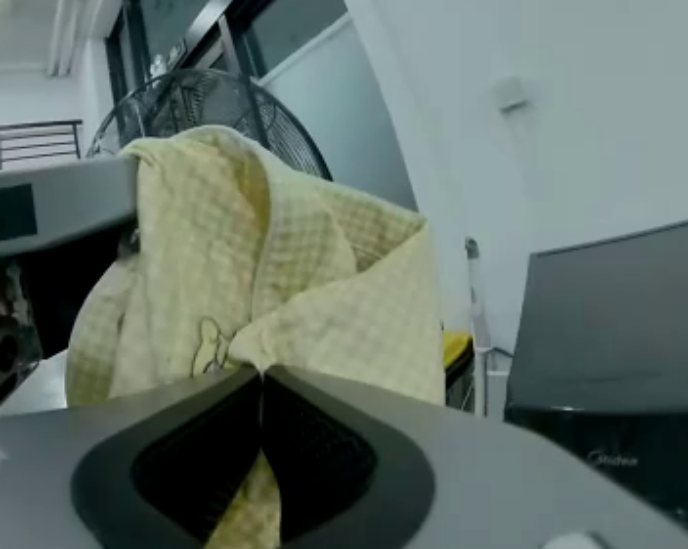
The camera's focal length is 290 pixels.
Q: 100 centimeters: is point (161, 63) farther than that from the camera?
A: yes
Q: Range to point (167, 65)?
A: about 177 centimeters
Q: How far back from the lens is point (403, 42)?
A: about 81 centimeters
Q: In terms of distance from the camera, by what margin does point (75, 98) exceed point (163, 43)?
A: about 78 centimeters
